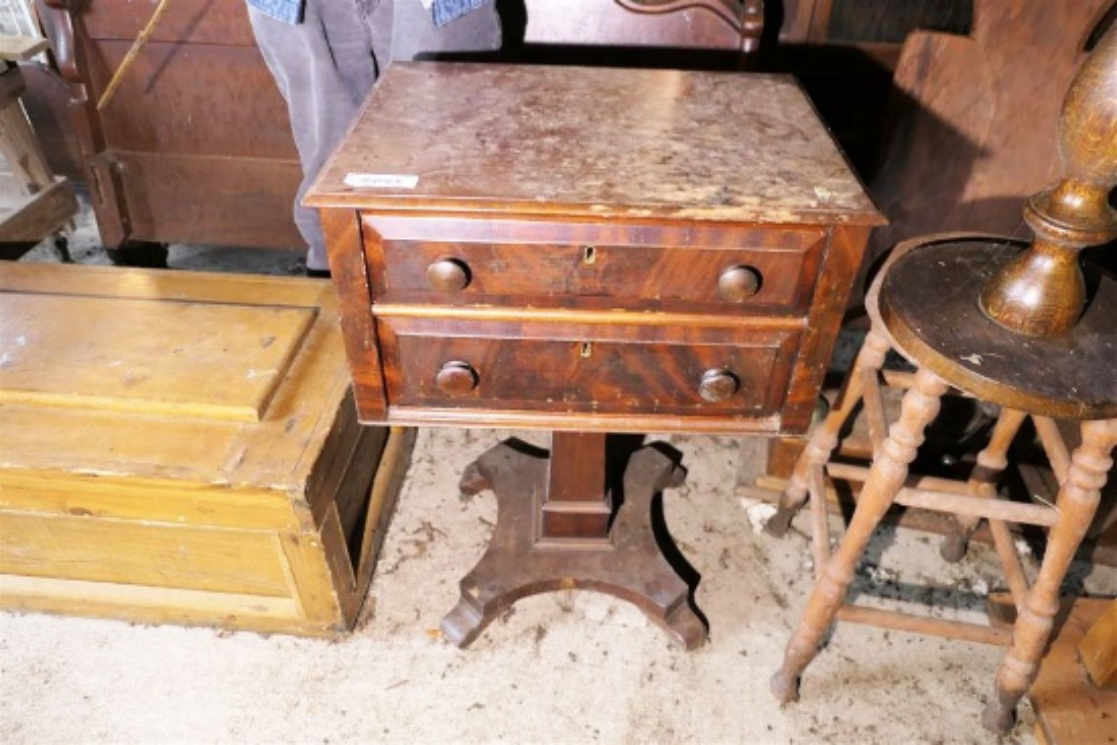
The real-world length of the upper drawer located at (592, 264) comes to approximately 46 centimetres.
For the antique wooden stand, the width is 59 centimetres.
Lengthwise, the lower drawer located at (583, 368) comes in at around 45 centimetres.
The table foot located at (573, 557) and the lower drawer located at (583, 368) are 46 centimetres apart.
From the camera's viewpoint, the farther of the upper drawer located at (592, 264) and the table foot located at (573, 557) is the table foot.
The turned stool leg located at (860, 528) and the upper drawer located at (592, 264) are 48 centimetres apart.
